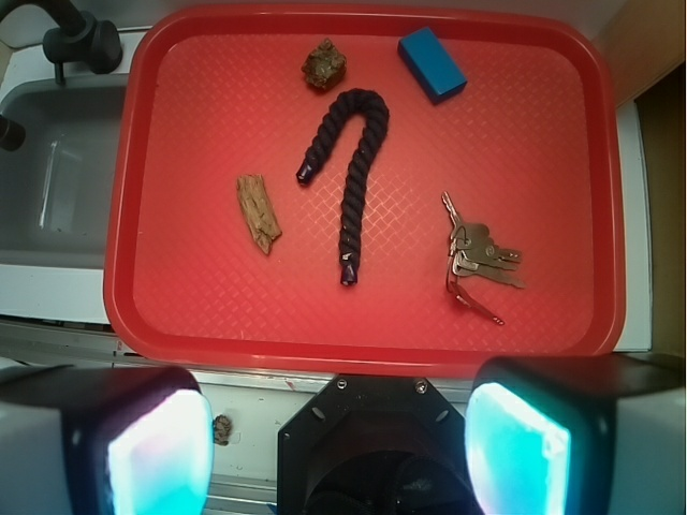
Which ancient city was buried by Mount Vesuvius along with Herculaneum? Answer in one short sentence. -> Pompeii was buried along with Herculaneum when Vesuvius erupted in AD 79.
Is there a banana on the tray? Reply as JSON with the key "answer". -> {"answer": "no"}
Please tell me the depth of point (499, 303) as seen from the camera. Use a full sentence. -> The camera is separated from point (499, 303) by 27.5 centimeters.
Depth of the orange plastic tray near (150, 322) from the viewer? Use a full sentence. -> Seen from the camera, the orange plastic tray near (150, 322) lies at a depth of 27.9 centimeters.
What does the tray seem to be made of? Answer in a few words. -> Red plastic
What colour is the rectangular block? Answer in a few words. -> Blue
